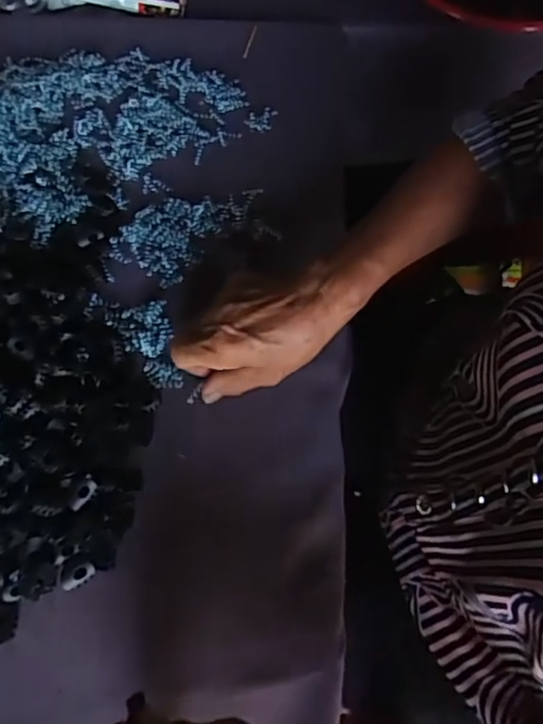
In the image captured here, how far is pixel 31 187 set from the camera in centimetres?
49.9

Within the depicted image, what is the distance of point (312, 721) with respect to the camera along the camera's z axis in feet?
1.288

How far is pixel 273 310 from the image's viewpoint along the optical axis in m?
0.397

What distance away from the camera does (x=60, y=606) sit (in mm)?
415

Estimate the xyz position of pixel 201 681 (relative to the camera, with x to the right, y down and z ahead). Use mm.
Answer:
(-41, 183, 405)

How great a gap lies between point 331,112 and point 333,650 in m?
0.589

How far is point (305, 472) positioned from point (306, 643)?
0.100 metres

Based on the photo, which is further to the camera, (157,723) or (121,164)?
(121,164)

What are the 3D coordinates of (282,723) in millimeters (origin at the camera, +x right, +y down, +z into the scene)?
(8, 201, 394)

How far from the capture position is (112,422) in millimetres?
434

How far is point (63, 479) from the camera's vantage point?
41.8cm

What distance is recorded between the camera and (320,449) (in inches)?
17.39

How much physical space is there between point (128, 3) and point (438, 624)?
646 mm

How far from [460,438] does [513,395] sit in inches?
3.50

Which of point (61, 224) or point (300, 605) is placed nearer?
point (300, 605)

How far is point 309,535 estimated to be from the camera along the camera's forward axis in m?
0.427

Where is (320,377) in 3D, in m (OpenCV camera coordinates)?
(0.038, 0.005, 0.454)

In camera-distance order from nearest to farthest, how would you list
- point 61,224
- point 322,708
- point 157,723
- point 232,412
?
point 157,723 → point 322,708 → point 232,412 → point 61,224

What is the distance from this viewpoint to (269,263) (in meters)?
0.471

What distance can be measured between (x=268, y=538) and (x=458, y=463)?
13.7 centimetres

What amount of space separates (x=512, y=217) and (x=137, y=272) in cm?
30.2

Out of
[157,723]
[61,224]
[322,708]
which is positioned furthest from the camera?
[61,224]

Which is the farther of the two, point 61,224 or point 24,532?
point 61,224
